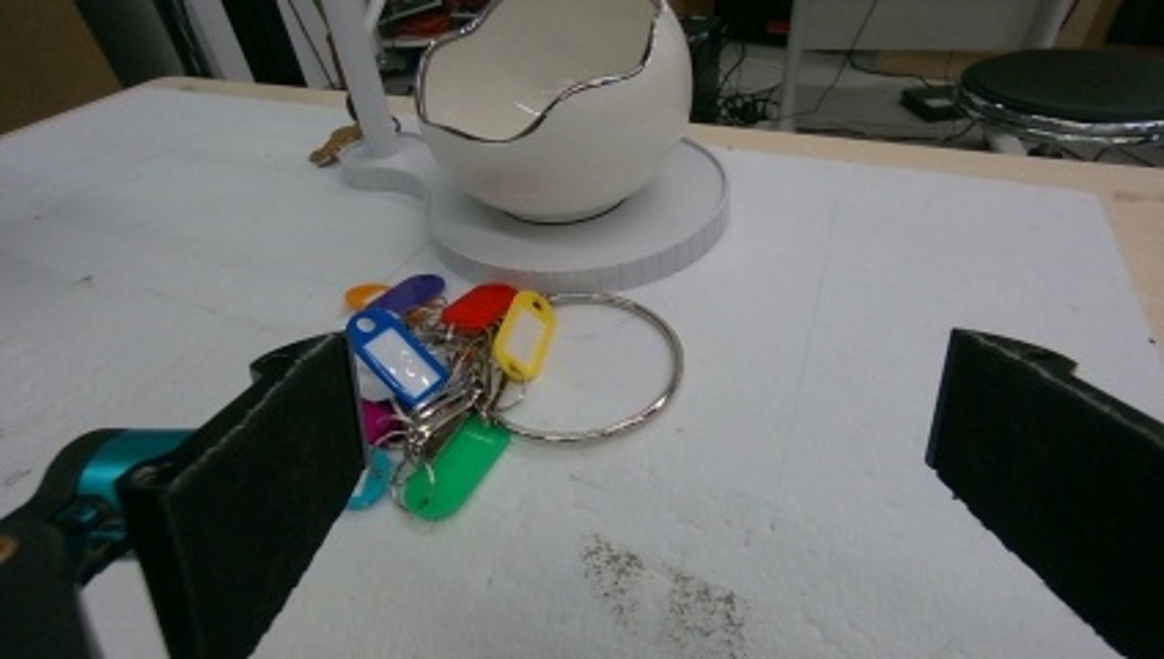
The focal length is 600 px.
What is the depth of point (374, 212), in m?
0.357
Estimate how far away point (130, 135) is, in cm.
49.4
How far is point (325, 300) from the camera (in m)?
0.293
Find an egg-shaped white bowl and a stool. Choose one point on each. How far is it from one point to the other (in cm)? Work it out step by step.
Egg-shaped white bowl: at (599, 130), depth ~ 24.8 cm
Stool: at (1050, 97), depth ~ 85.6 cm
Offset in the image plane ~ 71.5 cm
Depth offset = 85.6 - 24.8 = 60.8 cm
Total distance = sqrt(offset in the image plane**2 + depth offset**2) = sqrt(71.5**2 + 60.8**2) = 93.9 cm
